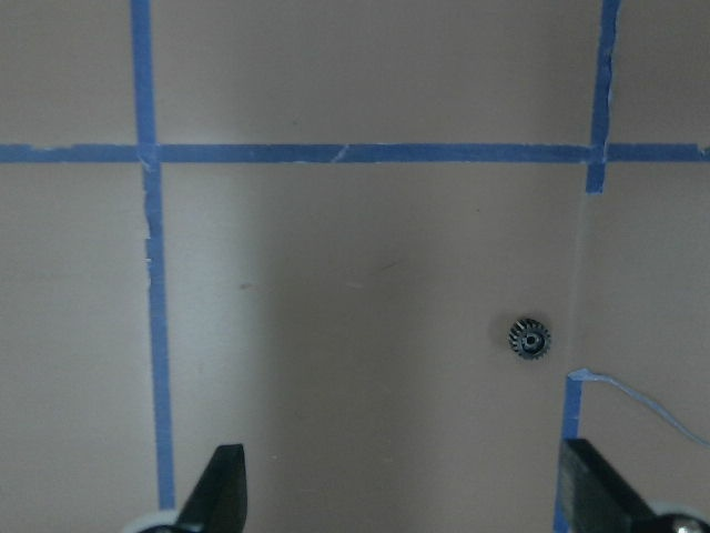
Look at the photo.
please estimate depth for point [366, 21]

The camera is 26.5 cm from point [366, 21].

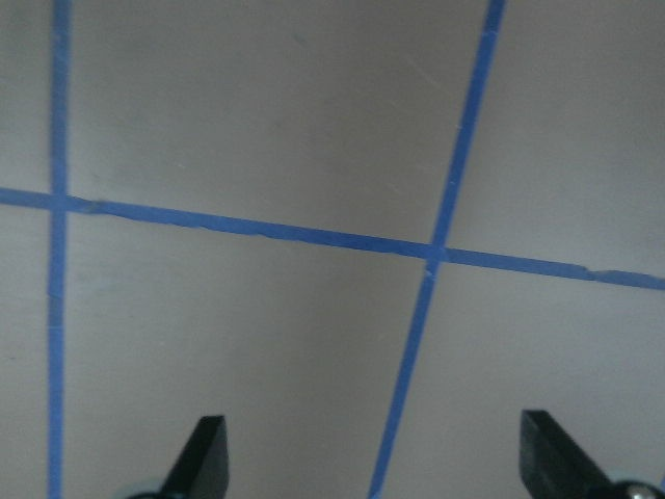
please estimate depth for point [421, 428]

The camera is 36.2 cm from point [421, 428].

